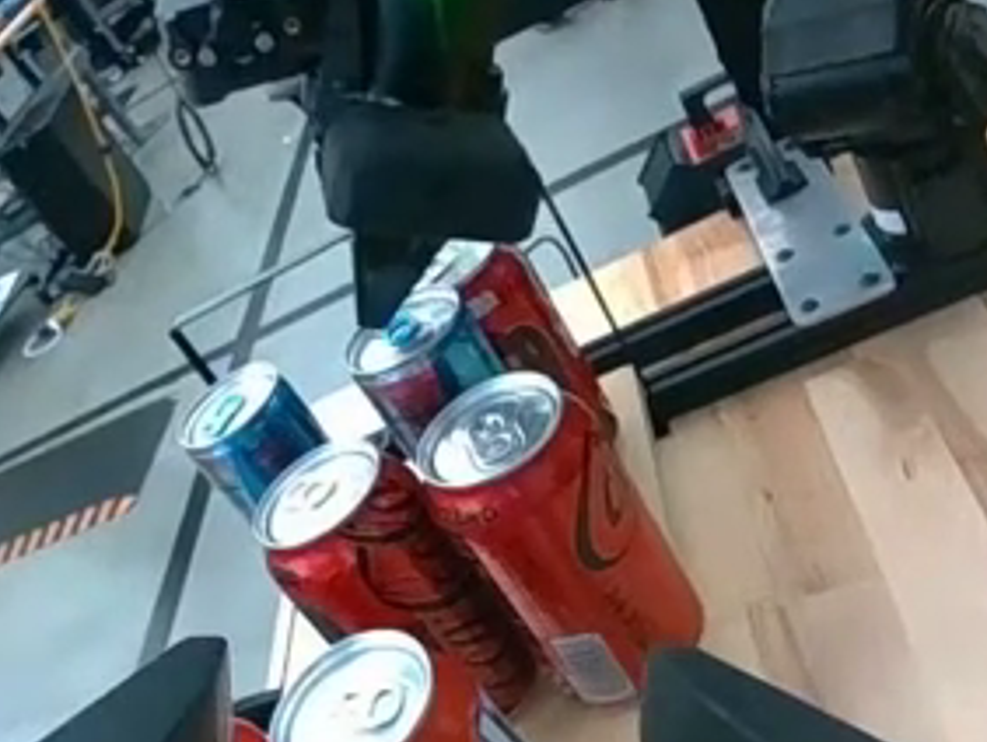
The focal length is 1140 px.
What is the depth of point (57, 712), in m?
2.38
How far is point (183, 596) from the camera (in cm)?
242.4
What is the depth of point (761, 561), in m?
0.50
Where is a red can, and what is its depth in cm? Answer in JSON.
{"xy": [362, 554], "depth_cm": 39.8}
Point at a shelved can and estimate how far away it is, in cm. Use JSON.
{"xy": [250, 428], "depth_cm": 46.6}
